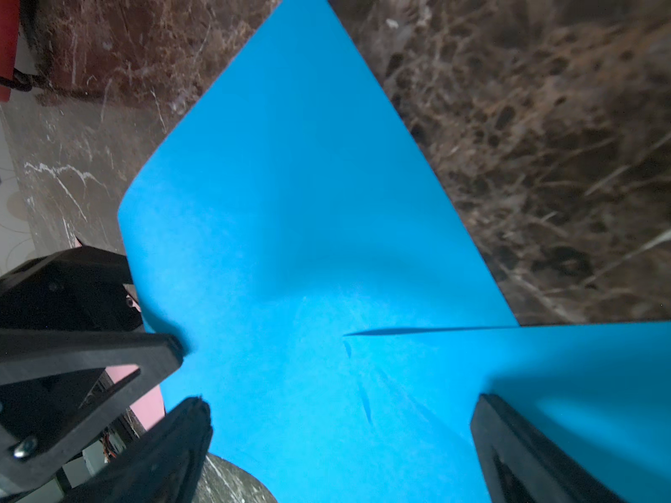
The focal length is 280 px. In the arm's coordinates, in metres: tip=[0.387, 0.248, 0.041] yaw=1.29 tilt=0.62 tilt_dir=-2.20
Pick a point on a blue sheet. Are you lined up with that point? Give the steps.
Blue sheet: at (310, 217)
Going straight down, the gripper lands at: (376, 370)
Gap right in the image: about -0.028 m
Gap up in the image: about 0.057 m
Image right, in the arm's axes = (cos(yaw), sin(yaw)) = (cos(1.29), sin(1.29)) = (0.277, 0.961)
Image up, in the arm's axes = (-sin(yaw), cos(yaw)) = (-0.961, 0.277)
Move = gap right * image right + gap up * image up = -0.028 * (0.277, 0.961) + 0.057 * (-0.961, 0.277) = (-0.063, -0.011) m
Target = tip + move = (0.387, 0.248) + (-0.063, -0.011) = (0.324, 0.237) m
Distance to move = sqrt((-0.063)^2 + (-0.011)^2) = 0.064 m
Lined up (within 0.02 m)? 0.064 >= 0.02, so no
